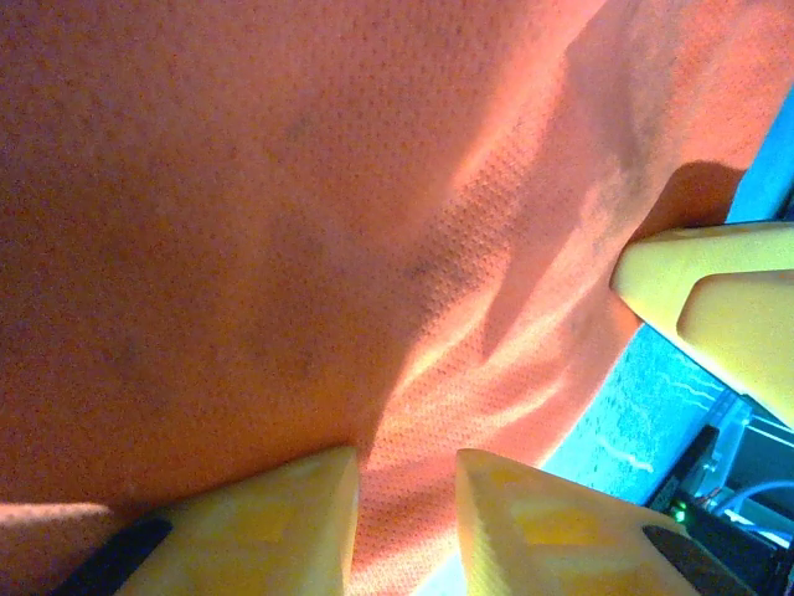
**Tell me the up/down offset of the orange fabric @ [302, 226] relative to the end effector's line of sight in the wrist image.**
4.9 cm up

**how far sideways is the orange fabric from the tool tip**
1.6 cm left

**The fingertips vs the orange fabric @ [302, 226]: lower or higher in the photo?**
lower

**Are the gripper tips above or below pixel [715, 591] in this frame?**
above

